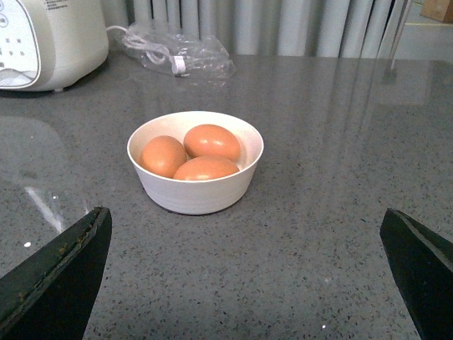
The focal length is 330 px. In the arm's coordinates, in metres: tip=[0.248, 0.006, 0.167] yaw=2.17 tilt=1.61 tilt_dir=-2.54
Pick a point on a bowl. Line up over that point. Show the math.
Bowl: pixel (197, 185)
Going straight down, the gripper lands: below the picture
Error right in the picture ~ -0.022 m
Error up in the picture ~ 0.126 m
Picture right, in the arm's axes = (cos(yaw), sin(yaw)) = (cos(2.17), sin(2.17)) = (-0.564, 0.826)
Picture up, in the arm's axes = (-sin(yaw), cos(yaw)) = (-0.826, -0.564)
Move = error right * picture right + error up * picture up = -0.022 * (-0.564, 0.826) + 0.126 * (-0.826, -0.564) = (-0.092, -0.089) m
Goal = tip + move = (0.248, 0.006) + (-0.092, -0.089) = (0.156, -0.083) m
Distance to move = sqrt((-0.092)**2 + (-0.089)**2) = 0.128 m
Already lined up (within 0.02 m)? 0.128 >= 0.02, so no
